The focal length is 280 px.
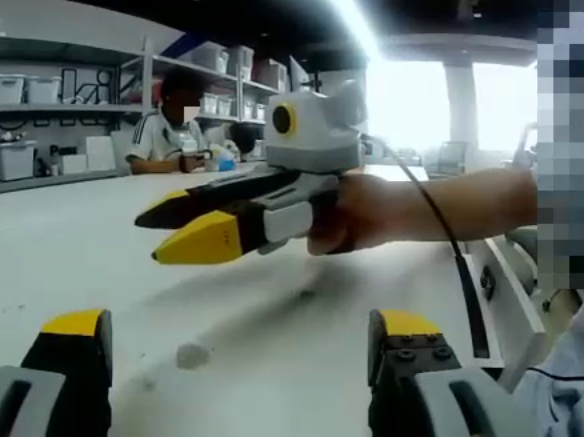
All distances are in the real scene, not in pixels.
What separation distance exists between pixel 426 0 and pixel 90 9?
454.4cm

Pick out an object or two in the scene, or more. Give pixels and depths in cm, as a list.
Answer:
- bare white tabletop [271,395]: 13.0 cm

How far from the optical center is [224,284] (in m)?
0.26

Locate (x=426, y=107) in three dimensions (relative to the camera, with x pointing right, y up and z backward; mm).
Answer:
(2597, 1984, -4592)

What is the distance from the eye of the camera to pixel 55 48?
145.1cm

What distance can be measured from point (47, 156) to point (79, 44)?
113.2 cm

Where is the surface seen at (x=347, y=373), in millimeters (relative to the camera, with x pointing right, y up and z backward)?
(35, -93, -148)

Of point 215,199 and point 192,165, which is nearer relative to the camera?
point 215,199

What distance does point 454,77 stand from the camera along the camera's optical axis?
4.25 metres

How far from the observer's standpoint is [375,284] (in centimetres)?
26.1

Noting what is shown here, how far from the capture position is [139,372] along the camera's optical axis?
131 millimetres

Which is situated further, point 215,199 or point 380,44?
point 380,44

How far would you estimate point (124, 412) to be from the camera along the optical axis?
0.319 feet

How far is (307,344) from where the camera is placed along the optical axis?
0.580 feet

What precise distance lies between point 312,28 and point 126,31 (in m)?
3.07

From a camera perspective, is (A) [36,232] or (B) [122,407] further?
(A) [36,232]

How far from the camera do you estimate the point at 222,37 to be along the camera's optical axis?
363.7cm

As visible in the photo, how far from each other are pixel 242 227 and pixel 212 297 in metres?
0.10
